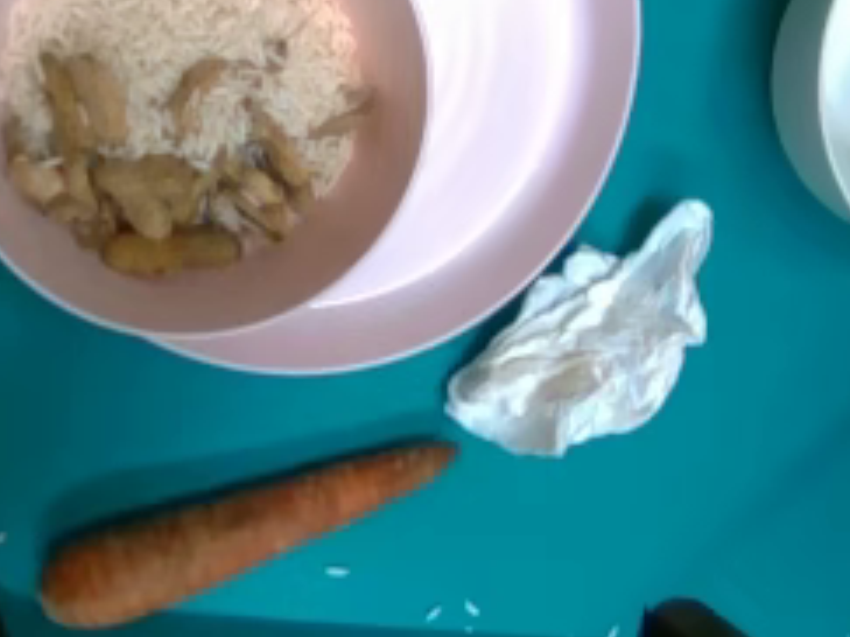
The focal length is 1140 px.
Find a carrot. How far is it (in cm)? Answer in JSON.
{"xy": [138, 565], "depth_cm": 32.1}
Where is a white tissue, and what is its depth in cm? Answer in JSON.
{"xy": [575, 376], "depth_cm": 33.0}
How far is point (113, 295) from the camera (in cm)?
29.2
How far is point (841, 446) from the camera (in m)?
0.371
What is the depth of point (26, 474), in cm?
33.2
